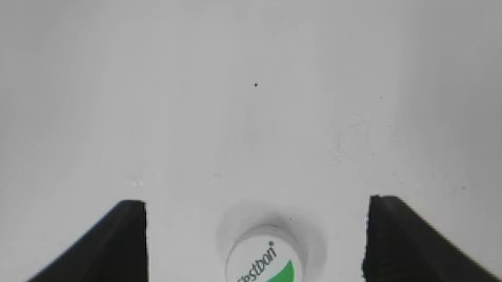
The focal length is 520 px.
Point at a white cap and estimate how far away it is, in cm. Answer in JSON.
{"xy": [264, 265], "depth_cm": 19.7}
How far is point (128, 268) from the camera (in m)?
0.104
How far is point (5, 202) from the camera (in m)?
0.219
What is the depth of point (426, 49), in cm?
19.8
